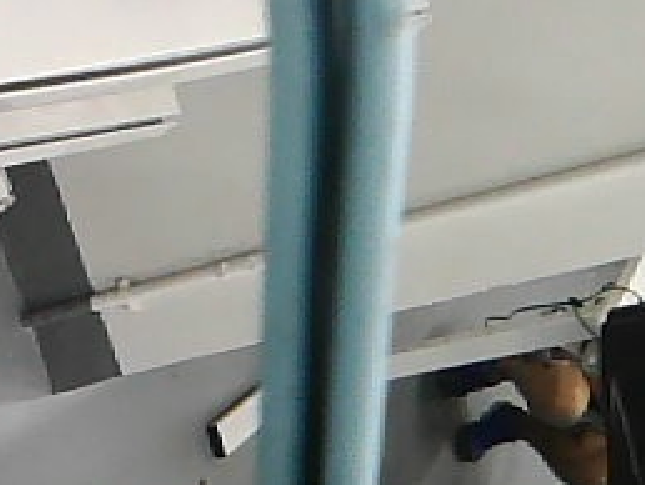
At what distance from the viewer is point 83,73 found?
63.2 centimetres

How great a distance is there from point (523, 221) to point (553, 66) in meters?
0.171

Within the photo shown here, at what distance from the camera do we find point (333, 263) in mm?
87

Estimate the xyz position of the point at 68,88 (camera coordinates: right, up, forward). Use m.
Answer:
(-0.127, 0.077, 0.623)

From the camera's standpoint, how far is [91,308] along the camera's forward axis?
1.543 metres

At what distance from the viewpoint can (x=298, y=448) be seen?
90mm

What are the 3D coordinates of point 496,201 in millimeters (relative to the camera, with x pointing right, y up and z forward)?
(191, 45, 1362)

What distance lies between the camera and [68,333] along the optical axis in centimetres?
156.6

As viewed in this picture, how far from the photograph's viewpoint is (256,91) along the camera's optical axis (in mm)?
1397

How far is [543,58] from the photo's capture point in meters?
1.308

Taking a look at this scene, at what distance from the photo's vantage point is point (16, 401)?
1.543 meters

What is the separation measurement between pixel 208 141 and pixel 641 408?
3.713ft

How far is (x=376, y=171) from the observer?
3.42 inches

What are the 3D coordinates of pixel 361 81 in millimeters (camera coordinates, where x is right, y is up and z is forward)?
(3, 11, 85)
